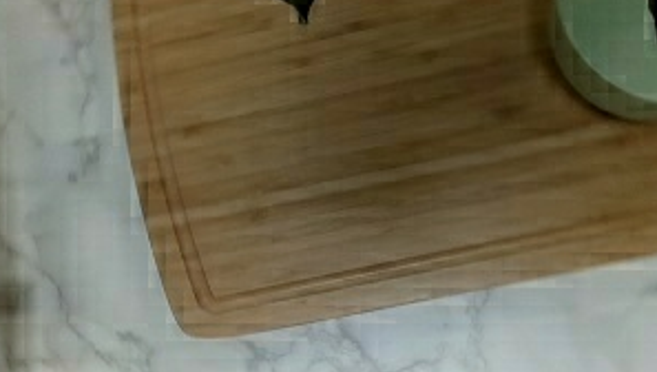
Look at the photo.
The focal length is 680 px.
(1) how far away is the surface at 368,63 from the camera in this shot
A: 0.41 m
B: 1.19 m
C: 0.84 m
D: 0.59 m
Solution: A
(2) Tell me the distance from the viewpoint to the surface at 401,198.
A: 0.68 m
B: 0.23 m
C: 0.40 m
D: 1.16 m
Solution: C
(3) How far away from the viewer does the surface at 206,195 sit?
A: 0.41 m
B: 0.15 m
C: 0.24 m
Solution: A
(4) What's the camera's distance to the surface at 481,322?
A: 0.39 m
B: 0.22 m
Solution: A
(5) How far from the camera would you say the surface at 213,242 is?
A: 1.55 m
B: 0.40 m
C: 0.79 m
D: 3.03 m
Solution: B
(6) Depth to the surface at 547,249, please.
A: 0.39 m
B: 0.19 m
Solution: A
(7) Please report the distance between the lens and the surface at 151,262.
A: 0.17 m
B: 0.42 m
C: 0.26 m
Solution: B
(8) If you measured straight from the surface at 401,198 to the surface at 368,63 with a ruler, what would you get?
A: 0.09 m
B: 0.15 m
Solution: A
